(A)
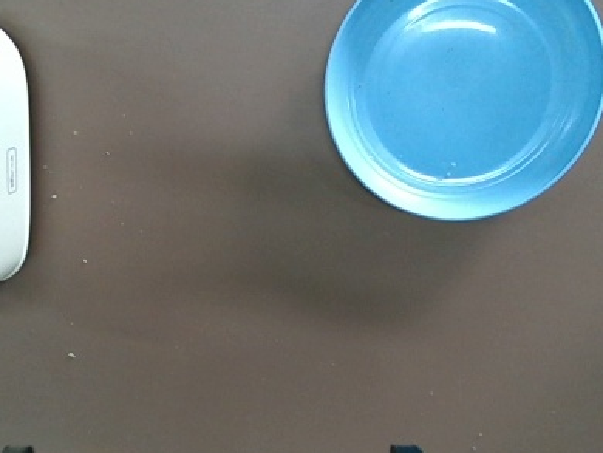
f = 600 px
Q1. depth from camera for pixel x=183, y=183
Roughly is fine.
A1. 507 mm

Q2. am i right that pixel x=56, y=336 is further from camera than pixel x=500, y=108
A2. yes

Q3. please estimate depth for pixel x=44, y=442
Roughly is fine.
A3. 599 mm

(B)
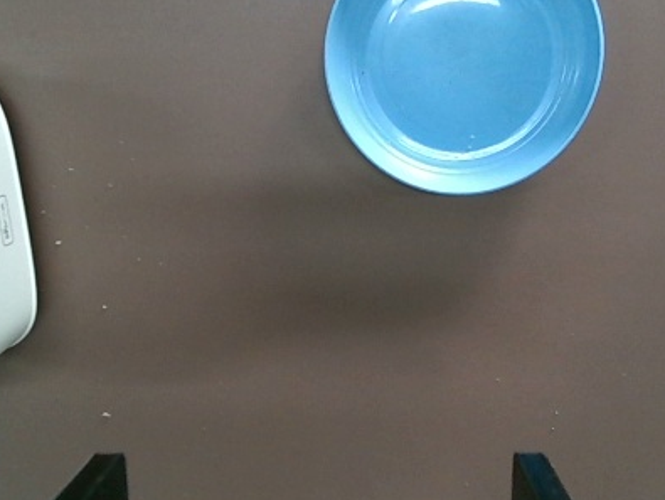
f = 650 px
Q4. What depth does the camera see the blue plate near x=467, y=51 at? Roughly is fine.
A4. 471 mm

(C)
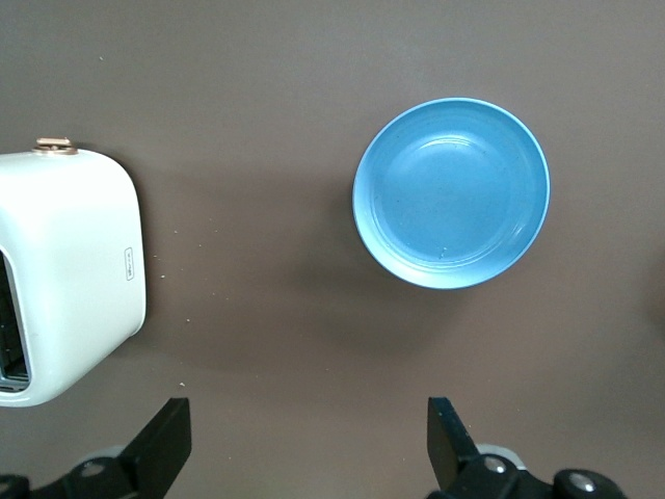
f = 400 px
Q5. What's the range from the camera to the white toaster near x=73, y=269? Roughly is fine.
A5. 362 mm

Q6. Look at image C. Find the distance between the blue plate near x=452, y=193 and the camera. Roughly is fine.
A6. 432 mm

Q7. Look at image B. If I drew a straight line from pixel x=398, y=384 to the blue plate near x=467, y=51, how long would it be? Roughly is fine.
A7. 280 mm

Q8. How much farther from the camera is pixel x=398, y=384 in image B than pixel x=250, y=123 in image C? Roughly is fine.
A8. 130 mm

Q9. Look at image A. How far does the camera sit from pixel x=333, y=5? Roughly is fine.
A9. 458 mm

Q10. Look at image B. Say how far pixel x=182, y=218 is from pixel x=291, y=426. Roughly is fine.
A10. 205 mm

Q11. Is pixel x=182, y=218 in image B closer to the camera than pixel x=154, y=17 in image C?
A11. no

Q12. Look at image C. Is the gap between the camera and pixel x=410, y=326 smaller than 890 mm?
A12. yes

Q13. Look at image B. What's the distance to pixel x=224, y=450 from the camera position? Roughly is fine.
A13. 590 mm

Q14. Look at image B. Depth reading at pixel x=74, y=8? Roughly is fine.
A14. 483 mm

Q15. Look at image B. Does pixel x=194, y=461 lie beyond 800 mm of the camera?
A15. no

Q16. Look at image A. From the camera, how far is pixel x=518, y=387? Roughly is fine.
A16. 540 mm

